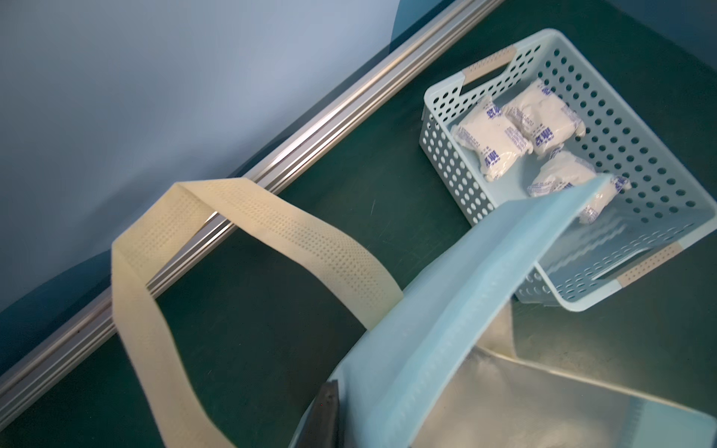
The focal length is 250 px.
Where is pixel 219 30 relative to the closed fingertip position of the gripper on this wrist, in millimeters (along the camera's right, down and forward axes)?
(-108, -207, 107)

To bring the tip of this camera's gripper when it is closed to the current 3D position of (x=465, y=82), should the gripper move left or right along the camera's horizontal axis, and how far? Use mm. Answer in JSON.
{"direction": "right", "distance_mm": 145}

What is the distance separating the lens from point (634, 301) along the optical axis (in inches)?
12.97

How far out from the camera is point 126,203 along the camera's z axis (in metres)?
0.254

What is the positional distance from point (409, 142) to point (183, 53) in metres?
0.291

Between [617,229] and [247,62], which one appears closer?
[247,62]

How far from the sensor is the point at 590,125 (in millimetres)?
342

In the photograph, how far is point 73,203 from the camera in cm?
21.9

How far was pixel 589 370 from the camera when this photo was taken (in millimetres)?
315

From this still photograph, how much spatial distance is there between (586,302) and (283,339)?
35.7 cm

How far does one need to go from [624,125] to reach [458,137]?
0.633ft

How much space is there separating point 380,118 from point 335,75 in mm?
97

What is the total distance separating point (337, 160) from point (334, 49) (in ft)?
0.432

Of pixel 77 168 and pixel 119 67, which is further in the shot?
pixel 77 168

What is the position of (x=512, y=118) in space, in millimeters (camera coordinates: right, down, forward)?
(231, -162, 366)

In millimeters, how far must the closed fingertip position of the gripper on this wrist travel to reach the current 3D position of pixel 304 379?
265

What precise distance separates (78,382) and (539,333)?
60.6cm

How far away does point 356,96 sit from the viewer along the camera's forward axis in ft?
1.068

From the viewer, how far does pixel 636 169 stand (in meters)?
0.324

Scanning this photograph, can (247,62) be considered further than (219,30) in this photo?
Yes

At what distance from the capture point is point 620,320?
12.79 inches

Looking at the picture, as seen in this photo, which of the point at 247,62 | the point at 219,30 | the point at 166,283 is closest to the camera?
the point at 219,30

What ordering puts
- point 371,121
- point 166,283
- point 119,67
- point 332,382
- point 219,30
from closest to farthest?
1. point 332,382
2. point 119,67
3. point 219,30
4. point 166,283
5. point 371,121

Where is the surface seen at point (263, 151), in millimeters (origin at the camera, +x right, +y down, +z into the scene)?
(-123, -107, 338)

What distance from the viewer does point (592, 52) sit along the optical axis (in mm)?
415

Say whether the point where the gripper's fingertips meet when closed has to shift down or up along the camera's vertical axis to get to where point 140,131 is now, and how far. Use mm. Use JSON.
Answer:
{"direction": "up", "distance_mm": 135}

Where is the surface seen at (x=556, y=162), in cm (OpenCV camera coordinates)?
(29.1, -10.0, 36.0)
